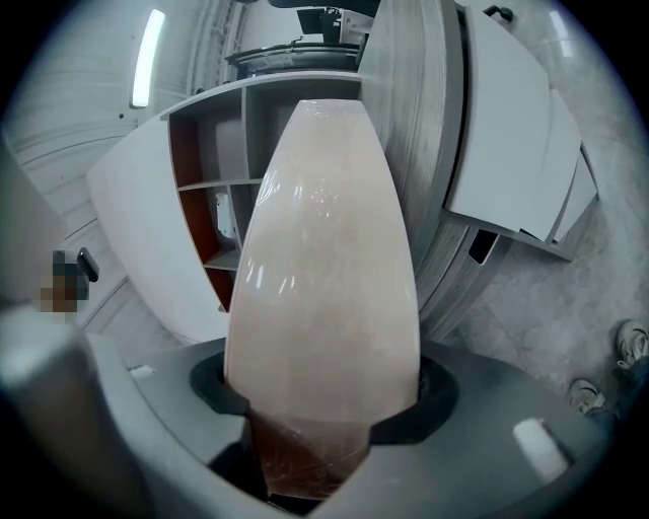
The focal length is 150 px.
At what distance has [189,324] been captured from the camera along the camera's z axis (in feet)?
3.772

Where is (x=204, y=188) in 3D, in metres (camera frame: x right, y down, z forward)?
(-0.467, -0.268, 0.482)

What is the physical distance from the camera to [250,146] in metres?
0.330

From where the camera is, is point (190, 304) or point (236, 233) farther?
point (190, 304)

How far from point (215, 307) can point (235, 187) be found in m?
0.900

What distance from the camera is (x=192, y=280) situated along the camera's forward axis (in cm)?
77.4

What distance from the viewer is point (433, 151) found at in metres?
0.061

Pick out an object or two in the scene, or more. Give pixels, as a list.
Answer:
- folder (325, 263)

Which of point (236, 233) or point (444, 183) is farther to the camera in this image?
point (236, 233)

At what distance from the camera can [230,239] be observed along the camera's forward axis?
2.025 feet

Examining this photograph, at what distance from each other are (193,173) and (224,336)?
1.325 meters

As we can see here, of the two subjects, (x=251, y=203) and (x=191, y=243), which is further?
(x=191, y=243)

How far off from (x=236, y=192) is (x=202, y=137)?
0.970 feet

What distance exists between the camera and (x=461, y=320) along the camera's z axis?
0.446m

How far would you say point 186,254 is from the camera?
668 mm

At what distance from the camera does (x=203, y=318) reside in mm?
1025

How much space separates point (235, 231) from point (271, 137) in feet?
1.052

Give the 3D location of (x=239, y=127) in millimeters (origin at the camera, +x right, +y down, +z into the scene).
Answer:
(-275, -424, 377)
